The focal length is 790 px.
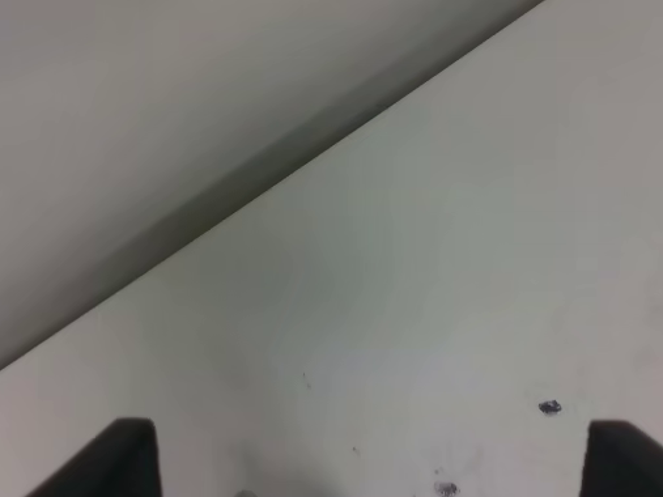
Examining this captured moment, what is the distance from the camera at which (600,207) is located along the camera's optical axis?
1.539ft

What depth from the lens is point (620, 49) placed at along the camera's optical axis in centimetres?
50.5

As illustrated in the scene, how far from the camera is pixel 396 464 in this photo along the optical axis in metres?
0.43

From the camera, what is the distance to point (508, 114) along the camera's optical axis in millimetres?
501

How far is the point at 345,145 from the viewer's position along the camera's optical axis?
510mm

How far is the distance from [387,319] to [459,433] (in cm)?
7.6

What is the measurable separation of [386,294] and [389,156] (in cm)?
9.2

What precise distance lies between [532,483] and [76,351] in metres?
0.28

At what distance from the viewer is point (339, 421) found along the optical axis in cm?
44.7

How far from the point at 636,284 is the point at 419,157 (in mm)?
150

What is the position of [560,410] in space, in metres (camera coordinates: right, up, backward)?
(0.125, -0.088, -0.432)

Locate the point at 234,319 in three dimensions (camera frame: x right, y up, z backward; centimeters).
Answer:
(-5.8, -4.3, -47.8)

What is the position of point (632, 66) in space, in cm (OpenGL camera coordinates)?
(19.0, 11.5, -50.0)

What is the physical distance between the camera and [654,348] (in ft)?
1.43

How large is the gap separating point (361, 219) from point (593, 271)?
14.0 centimetres

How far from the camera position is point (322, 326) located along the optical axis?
468 mm

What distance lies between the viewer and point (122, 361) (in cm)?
48.0

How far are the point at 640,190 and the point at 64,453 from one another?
370 millimetres
